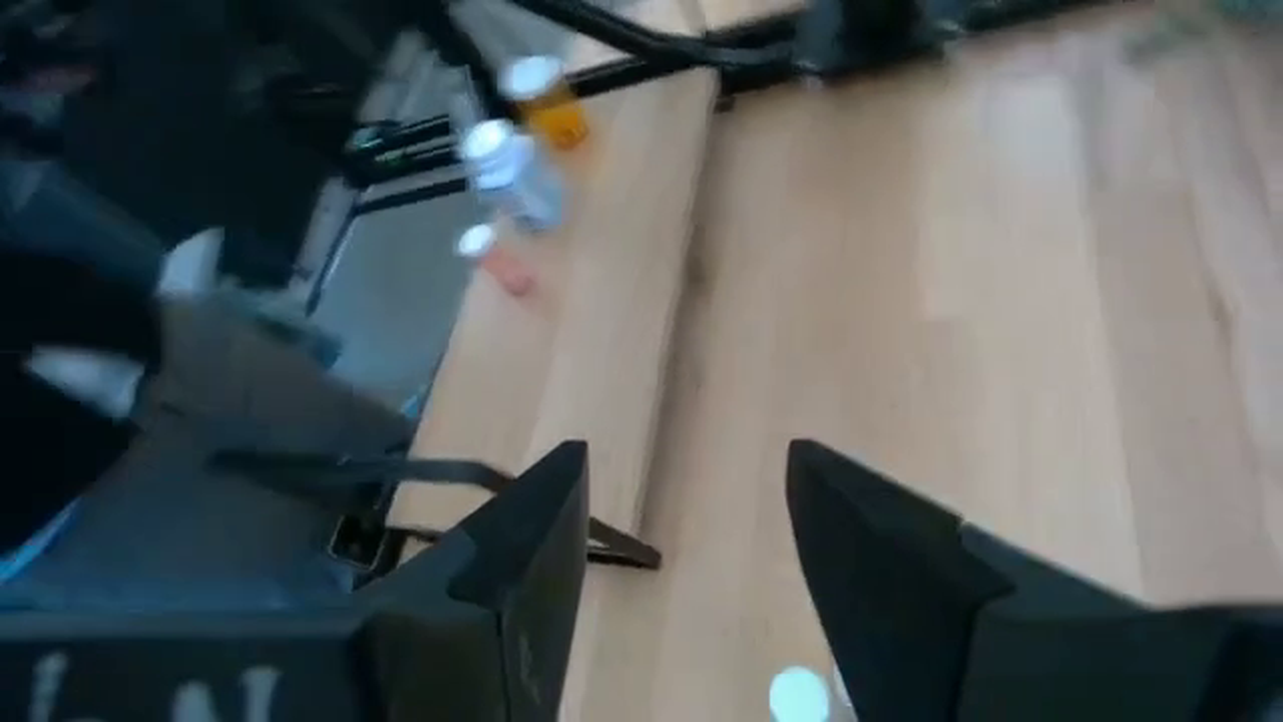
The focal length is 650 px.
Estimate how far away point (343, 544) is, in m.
0.477
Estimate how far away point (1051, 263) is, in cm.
38.6
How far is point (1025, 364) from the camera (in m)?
0.366
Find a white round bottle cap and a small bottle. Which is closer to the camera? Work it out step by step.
White round bottle cap: at (798, 692), depth ≈ 28.3 cm
Small bottle: at (514, 177), depth ≈ 49.9 cm
Compare the depths: 28.3 < 49.9
Closer to the camera: white round bottle cap
